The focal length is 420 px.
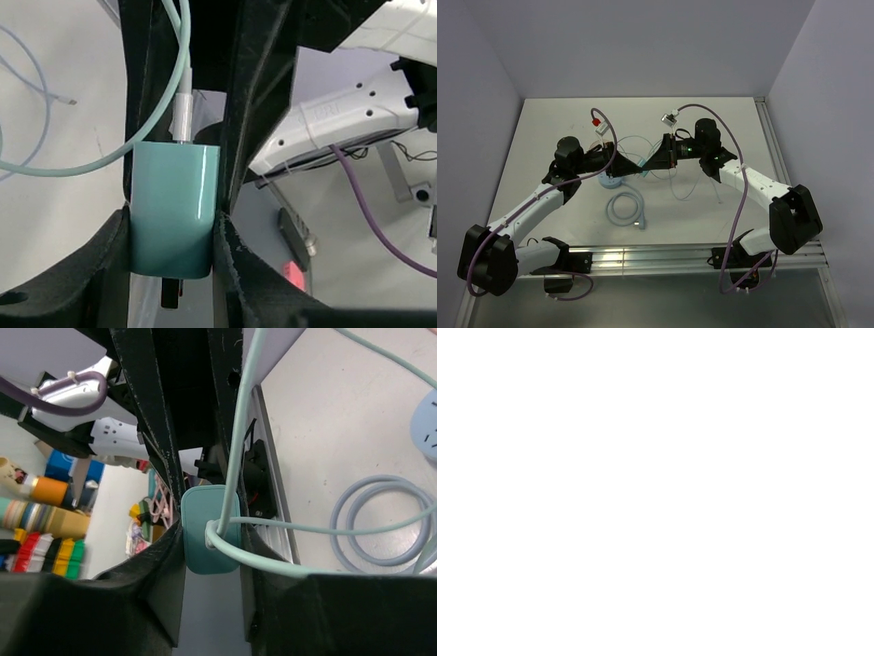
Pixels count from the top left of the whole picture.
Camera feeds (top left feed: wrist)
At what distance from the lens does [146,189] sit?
127mm

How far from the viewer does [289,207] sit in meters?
1.045

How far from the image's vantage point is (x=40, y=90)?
472 mm

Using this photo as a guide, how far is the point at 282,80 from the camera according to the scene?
0.156 metres

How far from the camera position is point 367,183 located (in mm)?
1028

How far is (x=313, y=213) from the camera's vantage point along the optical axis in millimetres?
1115

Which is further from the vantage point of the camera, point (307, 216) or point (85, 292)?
point (307, 216)

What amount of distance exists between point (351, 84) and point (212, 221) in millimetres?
732

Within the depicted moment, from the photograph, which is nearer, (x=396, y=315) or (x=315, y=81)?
(x=396, y=315)

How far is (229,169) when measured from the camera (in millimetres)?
145

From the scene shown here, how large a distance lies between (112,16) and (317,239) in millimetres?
756

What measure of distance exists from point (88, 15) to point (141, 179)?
55.5 centimetres

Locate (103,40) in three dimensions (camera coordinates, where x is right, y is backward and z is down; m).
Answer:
(-0.171, -0.619, -0.183)

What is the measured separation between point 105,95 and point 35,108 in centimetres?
13.2

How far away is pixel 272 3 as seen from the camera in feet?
0.462

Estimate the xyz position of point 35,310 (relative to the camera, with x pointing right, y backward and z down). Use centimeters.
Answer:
(-2.8, -6.3, 2.3)

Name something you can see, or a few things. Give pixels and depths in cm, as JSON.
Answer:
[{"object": "teal plug", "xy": [171, 199], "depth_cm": 12.7}, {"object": "dark prong", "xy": [170, 292], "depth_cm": 13.4}, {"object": "short white connector", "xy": [186, 114], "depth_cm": 14.0}]
